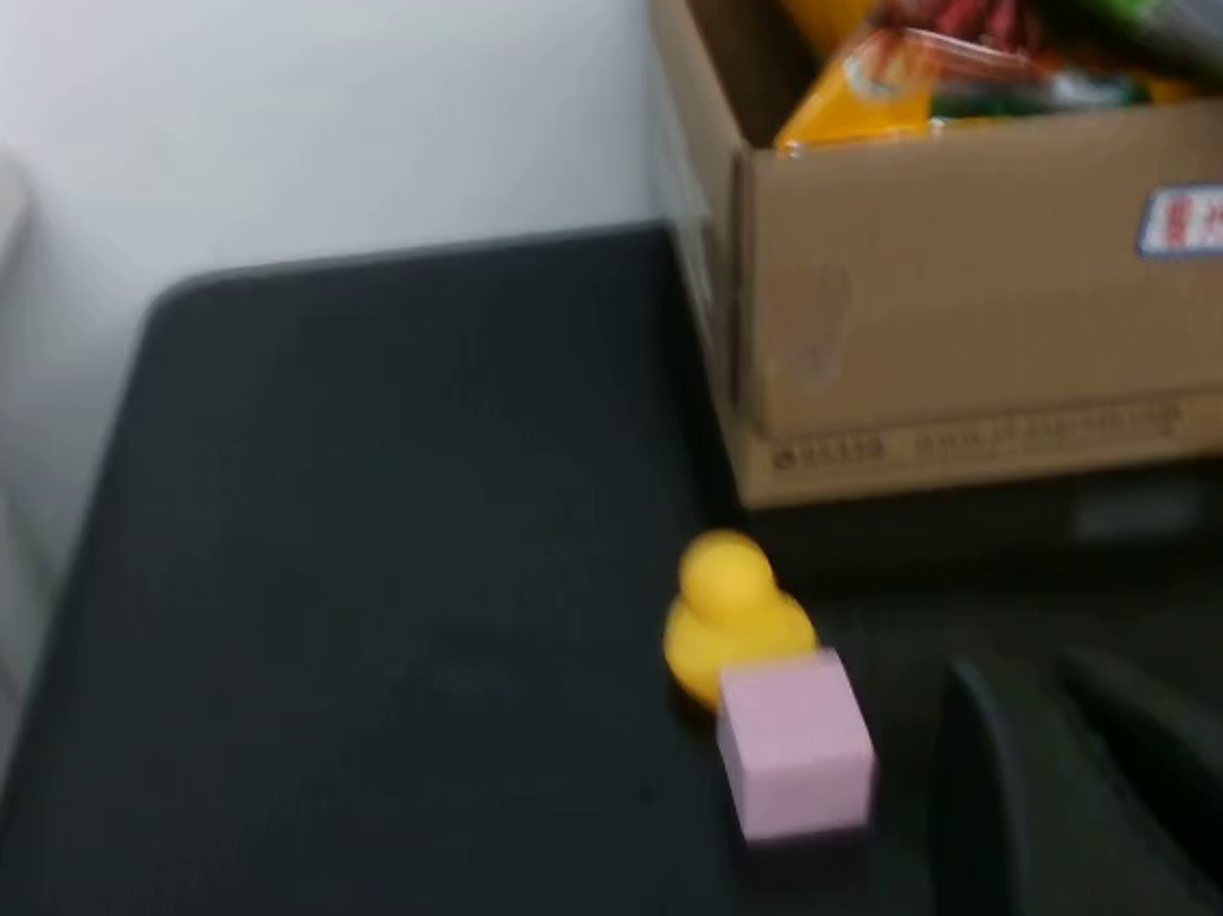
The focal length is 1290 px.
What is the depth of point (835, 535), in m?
0.477
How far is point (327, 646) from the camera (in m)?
0.449
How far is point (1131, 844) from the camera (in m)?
0.080
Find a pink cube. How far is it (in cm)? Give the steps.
Position in the image: (790, 728)
Endpoints: (779, 661), (812, 834)
Size in pixels = sqrt((812 - 779)^2 + (834 - 661)^2) = 176 px
Actual size ≈ 5.0 cm
Distance = focal length * actual size / size in pixels = 1290 * 5.0 / 176 = 36.6 cm
